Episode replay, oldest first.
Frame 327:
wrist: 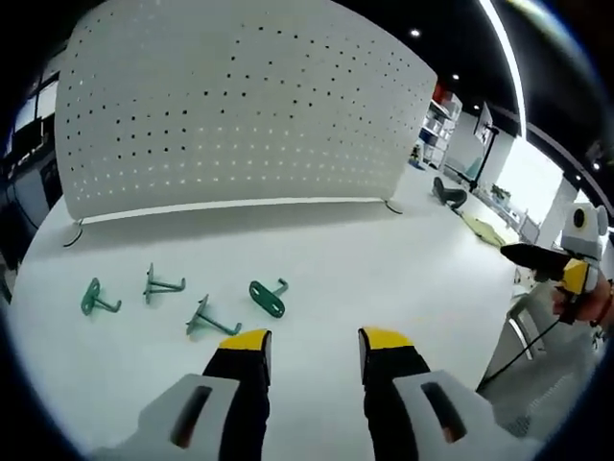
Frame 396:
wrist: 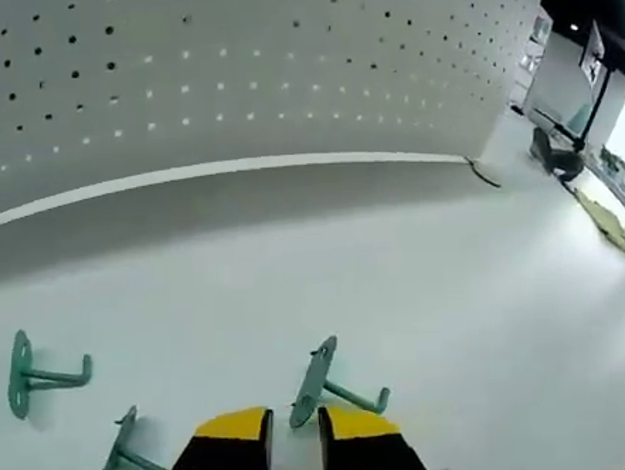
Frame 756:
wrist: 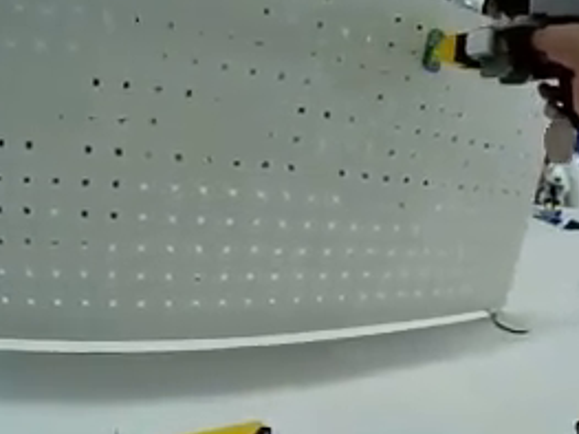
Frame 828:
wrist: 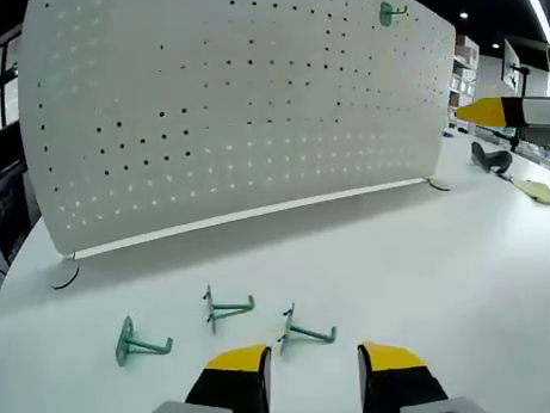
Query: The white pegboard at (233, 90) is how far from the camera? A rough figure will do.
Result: 270 mm
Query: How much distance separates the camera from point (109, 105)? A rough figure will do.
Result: 218 mm
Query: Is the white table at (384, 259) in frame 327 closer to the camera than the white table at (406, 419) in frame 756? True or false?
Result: true
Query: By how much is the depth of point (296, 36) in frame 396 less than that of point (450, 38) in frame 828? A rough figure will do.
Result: 151 mm
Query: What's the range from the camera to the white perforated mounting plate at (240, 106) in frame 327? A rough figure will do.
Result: 221 mm
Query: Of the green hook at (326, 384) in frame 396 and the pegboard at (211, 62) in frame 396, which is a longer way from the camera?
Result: the pegboard
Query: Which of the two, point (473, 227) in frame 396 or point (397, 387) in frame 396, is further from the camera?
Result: point (473, 227) in frame 396
